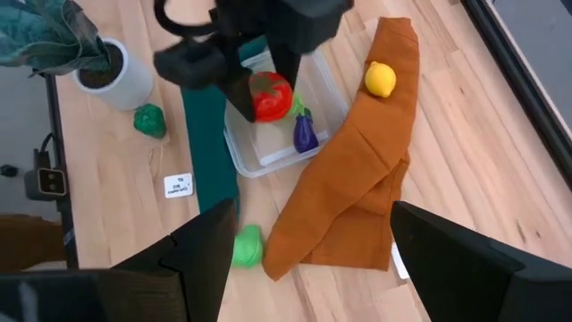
Query: Could you estimate how far the orange cloth at (x=357, y=170) is from the camera?
Result: I'd estimate 380 mm.
Query: Estimate how far from the lens the yellow lemon at (x=380, y=78) is.
Result: Roughly 424 mm.
Query: Is the camera more than 230 mm away from the spot at (x=366, y=26)? Return a boolean.
Result: True
Query: Depth reading at the spot at (x=201, y=283)?
Result: Roughly 71 mm from the viewpoint.
Query: Give me the depth of the spot at (x=262, y=131).
Result: The spot at (x=262, y=131) sits about 468 mm away.
